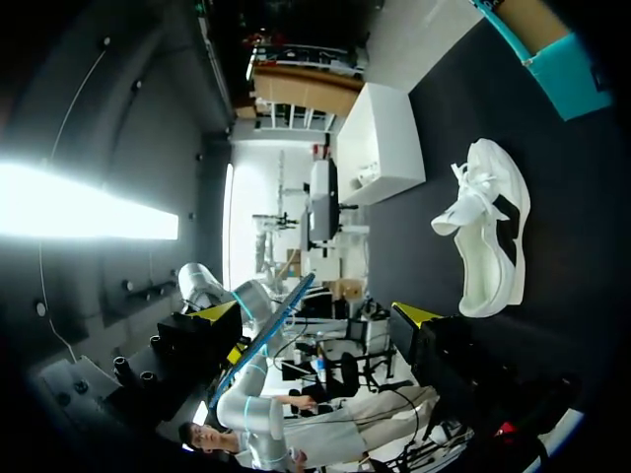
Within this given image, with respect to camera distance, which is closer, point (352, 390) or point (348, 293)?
point (352, 390)

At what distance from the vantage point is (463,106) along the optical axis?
307mm

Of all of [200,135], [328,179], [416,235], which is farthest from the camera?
[200,135]

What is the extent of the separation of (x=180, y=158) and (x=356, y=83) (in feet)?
11.820

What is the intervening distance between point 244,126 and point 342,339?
523.6 centimetres

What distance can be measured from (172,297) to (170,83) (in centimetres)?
373.7

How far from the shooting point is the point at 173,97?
2.532 m

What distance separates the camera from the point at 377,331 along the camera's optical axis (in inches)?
71.75

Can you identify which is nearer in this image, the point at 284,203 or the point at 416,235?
the point at 416,235

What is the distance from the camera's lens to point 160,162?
107.56 inches

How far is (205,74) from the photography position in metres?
2.716

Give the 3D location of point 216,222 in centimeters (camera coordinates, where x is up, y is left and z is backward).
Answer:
(22.7, 238.9, -460.8)

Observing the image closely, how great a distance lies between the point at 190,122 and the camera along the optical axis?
3.488m

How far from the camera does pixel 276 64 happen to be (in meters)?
2.426

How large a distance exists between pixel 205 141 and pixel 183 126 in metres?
1.274

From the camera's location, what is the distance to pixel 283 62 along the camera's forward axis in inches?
93.86

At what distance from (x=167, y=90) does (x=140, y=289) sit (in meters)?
3.315

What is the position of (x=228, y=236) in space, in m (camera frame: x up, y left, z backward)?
(-0.127, 2.083, -4.651)

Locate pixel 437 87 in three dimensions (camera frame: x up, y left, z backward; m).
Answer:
(0.372, -0.312, -0.373)

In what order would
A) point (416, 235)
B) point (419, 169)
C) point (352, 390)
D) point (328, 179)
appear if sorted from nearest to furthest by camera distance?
1. point (419, 169)
2. point (416, 235)
3. point (328, 179)
4. point (352, 390)

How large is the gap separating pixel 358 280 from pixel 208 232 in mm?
3627

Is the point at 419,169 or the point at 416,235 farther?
the point at 416,235

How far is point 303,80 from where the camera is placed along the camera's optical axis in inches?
103.30
